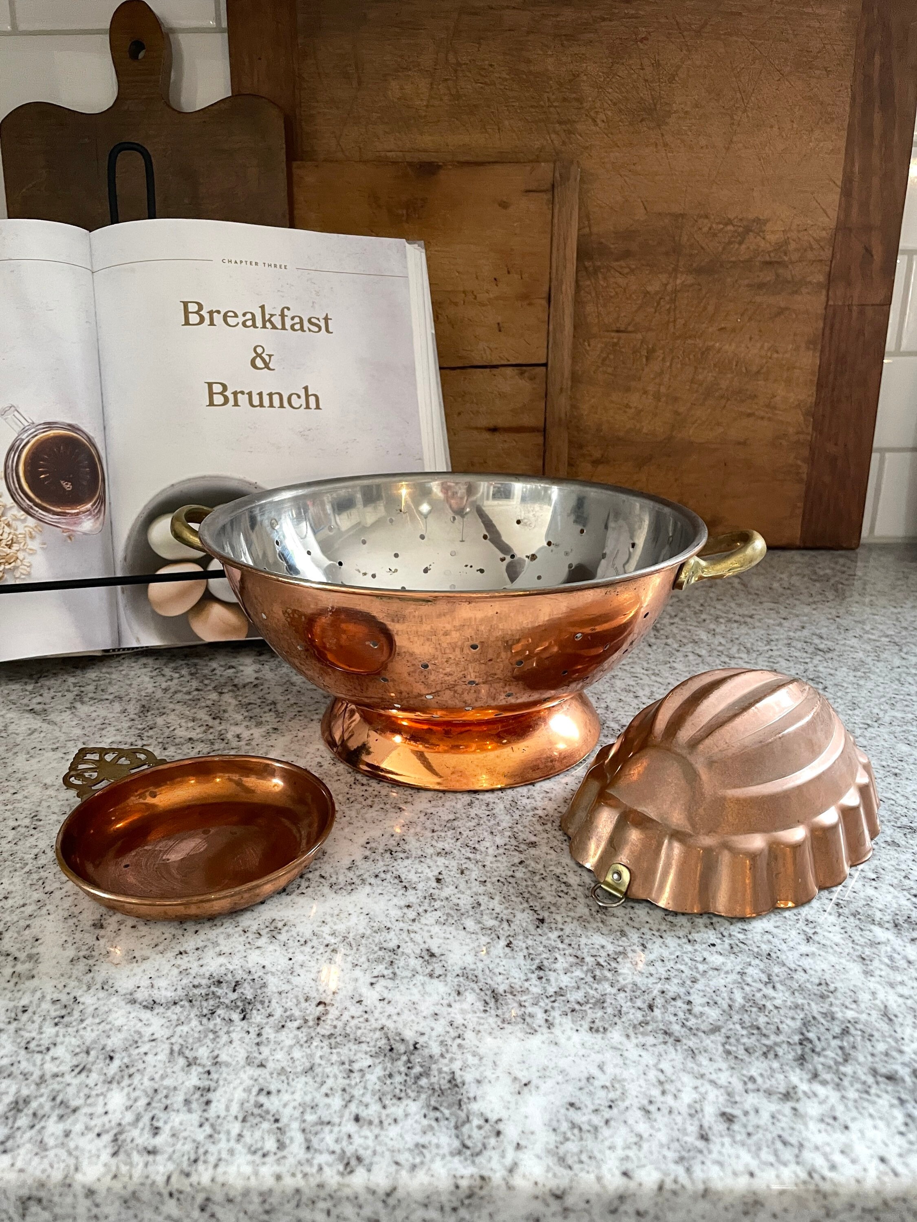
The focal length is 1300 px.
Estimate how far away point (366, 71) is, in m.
0.852
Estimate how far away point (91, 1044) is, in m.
0.471
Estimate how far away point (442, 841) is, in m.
0.577
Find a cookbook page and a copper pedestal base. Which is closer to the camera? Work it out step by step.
Cookbook page: at (241, 385), depth ≈ 75.9 cm
Copper pedestal base: at (464, 744), depth ≈ 61.8 cm
Depths: 61.8 < 75.9
Closer to the camera: copper pedestal base
